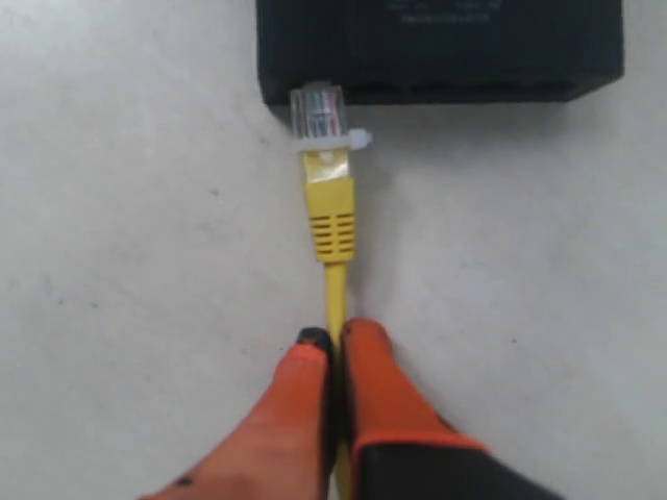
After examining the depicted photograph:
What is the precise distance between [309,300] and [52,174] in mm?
72

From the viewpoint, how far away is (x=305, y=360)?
9.8 centimetres

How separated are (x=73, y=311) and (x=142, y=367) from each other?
22mm

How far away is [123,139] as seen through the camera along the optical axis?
0.13 metres

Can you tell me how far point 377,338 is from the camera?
0.354 feet

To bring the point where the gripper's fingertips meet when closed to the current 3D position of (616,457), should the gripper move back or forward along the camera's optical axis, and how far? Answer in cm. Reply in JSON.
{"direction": "forward", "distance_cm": 1.9}

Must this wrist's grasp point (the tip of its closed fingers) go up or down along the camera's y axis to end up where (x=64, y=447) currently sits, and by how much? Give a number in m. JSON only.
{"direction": "down", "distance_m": 0.021}

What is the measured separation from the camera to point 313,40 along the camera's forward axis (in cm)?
11.0

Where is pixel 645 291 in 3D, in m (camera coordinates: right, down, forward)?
(0.085, 0.017, 0.141)

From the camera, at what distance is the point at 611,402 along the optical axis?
5.50 inches

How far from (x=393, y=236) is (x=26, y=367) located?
3.86 inches

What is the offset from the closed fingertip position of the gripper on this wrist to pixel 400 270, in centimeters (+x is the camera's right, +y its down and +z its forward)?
(1.7, -2.3, 1.6)

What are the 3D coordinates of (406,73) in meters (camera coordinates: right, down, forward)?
(0.016, -0.034, 0.111)

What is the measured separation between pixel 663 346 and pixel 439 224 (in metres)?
0.07

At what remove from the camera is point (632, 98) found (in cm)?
14.1

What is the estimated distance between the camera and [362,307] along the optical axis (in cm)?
13.5

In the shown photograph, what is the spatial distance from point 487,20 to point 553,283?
0.07 m

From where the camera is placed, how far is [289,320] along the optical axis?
134 millimetres

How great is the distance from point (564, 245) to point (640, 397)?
0.05 metres

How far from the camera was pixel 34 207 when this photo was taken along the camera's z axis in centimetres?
13.0

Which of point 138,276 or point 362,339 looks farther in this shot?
point 138,276

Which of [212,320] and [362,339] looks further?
[212,320]

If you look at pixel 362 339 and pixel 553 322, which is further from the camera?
pixel 553 322

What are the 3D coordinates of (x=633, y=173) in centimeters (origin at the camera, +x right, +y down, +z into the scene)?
(8.2, -1.5, 14.1)

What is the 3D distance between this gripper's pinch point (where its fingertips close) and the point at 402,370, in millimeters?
23
